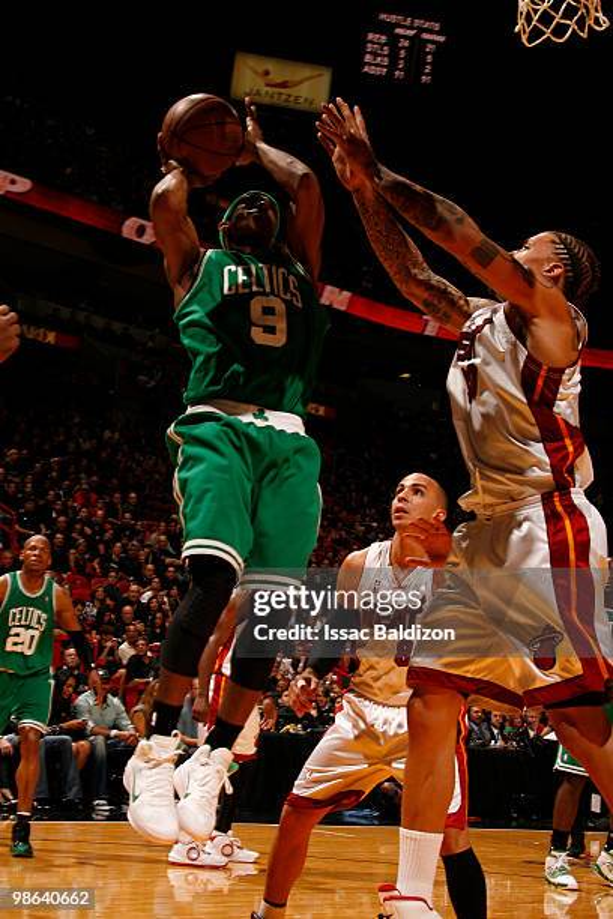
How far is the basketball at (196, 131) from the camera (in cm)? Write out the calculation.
Opposite edges: (157, 137), (244, 137)
Physical size ≈ 31.3 cm
Apparent size = 244 − 157 = 87 px
Focal length ≈ 1180 px
Depth = focal length × physical size ÷ apparent size = 1180 × 31.3 ÷ 87 = 424.5 cm
